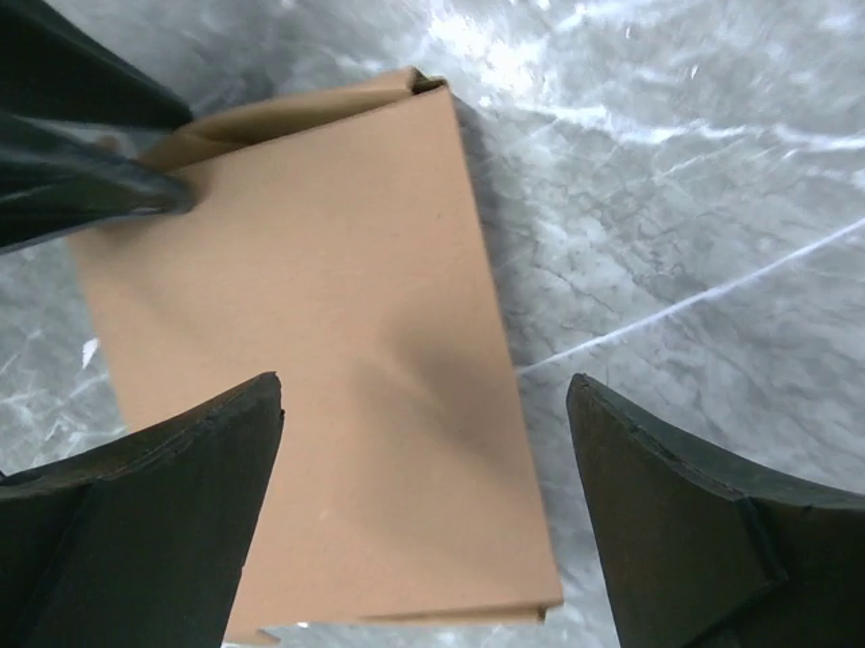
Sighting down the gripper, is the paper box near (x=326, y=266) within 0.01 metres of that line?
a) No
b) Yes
a
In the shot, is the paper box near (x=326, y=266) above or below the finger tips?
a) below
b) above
b
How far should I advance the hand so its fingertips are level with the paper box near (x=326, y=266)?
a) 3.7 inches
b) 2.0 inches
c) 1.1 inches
b
